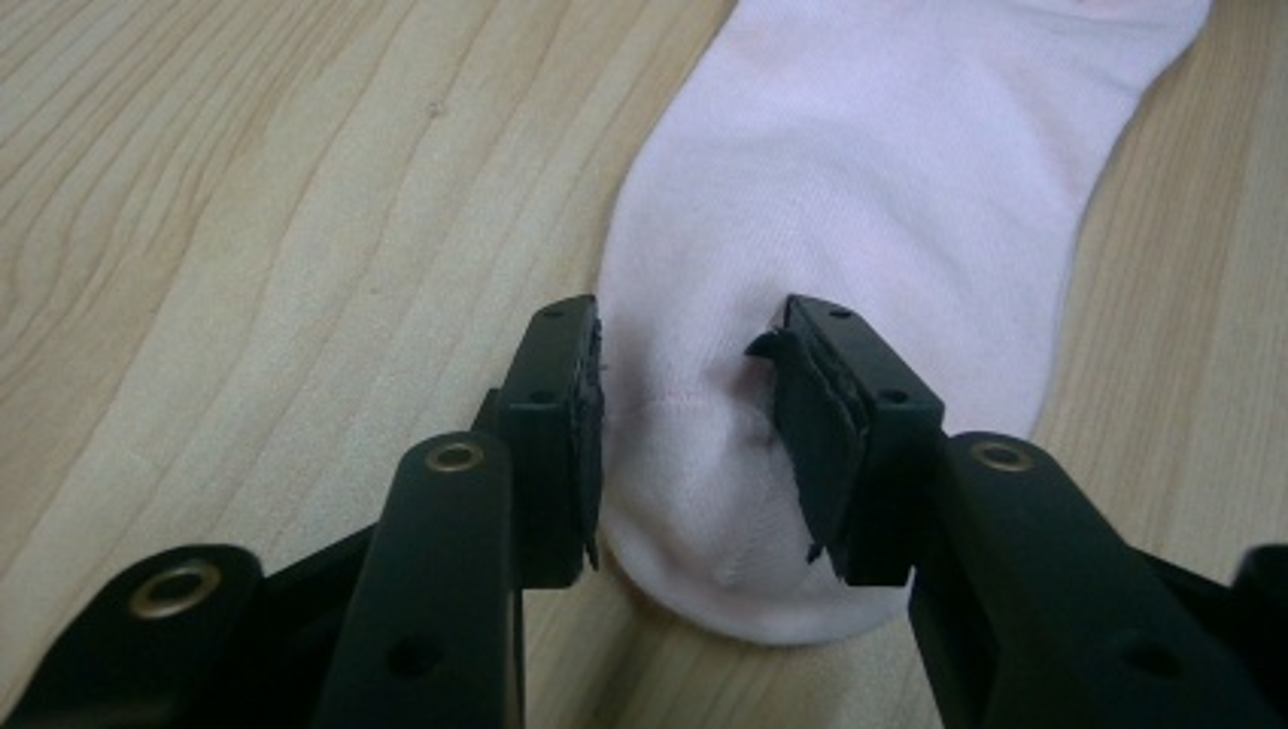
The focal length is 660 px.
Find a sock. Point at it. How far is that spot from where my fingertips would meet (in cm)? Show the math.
Where the fingertips would meet: at (703, 376), depth ≈ 11.2 cm
Sock: at (870, 162), depth ≈ 11.5 cm
Forward = object depth − fingertip depth = 11.5 − 11.2 = 0.3 cm
Right of the fingertips ≈ 3.0 cm
Down from the fingertips ≈ -3.7 cm
Straight-line distance = √(forward² + right² + down²) = √(0.3² + 3.0² + (-3.7)²) = 4.8 cm
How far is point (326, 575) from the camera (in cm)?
6.3
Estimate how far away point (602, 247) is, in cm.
12.0
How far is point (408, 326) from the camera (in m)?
0.11
